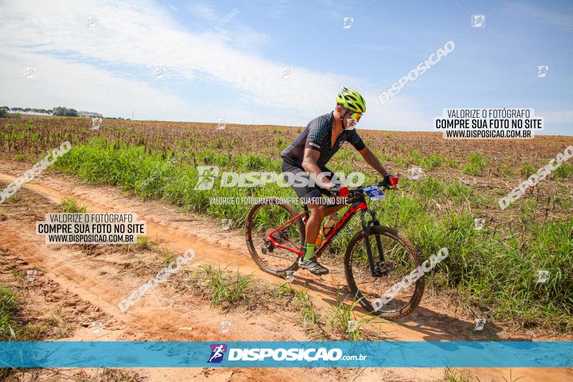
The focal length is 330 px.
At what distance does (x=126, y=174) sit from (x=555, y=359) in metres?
9.81

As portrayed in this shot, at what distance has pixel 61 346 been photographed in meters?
3.37

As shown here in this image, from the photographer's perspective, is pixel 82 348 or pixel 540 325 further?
pixel 540 325

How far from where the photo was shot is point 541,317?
13.6 ft

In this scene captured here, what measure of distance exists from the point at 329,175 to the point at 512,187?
7.48m

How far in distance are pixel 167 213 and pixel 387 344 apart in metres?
5.76

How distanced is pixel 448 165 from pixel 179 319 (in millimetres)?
12025

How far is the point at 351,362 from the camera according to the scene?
3410 mm

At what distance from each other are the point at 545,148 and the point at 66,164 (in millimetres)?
24690

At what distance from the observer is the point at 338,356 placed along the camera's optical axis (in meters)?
3.47

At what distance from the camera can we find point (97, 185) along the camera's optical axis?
9.66 meters

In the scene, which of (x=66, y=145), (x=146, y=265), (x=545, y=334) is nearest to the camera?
(x=545, y=334)

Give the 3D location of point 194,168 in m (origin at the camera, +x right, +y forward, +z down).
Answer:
(-2.67, 9.55, -0.64)

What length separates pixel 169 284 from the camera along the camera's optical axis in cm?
471

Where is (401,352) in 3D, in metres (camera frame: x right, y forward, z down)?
(1.26, 3.62, 1.77)

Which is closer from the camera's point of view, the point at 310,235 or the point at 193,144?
the point at 310,235

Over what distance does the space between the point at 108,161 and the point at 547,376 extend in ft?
36.1

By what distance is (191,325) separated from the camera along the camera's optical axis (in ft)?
12.6

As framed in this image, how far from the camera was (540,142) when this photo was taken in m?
29.1

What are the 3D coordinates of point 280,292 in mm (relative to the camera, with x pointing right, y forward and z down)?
(-86, 4586, 1413)

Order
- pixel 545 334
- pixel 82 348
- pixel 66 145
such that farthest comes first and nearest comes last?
1. pixel 66 145
2. pixel 545 334
3. pixel 82 348

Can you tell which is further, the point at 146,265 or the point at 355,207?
the point at 146,265

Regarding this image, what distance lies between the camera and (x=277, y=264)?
18.5 feet
